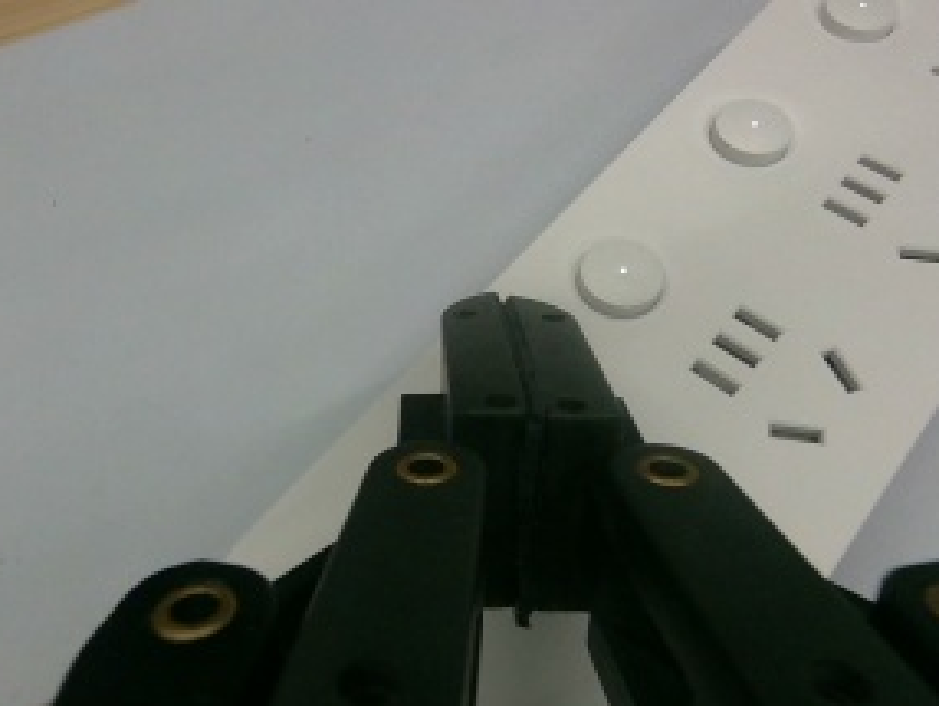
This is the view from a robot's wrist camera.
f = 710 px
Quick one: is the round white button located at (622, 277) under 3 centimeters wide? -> yes
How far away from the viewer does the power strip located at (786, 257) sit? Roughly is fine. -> It's 12 centimeters away.
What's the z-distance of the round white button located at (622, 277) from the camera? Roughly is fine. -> Roughly 12 centimeters from the viewpoint.
